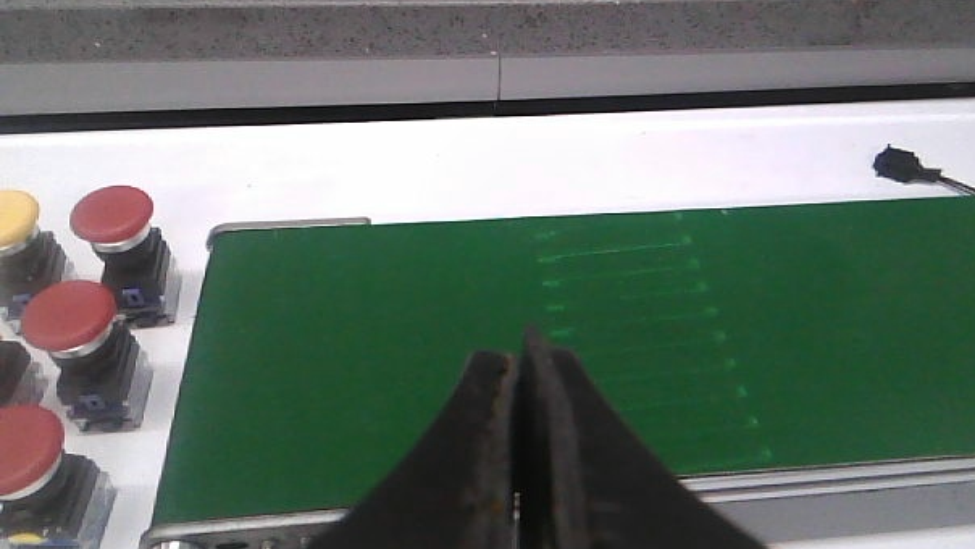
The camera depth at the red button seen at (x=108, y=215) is 15.6 in.
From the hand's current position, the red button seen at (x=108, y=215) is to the left.
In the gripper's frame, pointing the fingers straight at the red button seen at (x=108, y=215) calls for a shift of 7.8 in to the left and 2.5 in down.
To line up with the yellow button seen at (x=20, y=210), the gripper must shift left.
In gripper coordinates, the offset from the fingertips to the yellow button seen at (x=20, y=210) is 9.5 in to the left, 2.4 in down and 11.0 in forward.
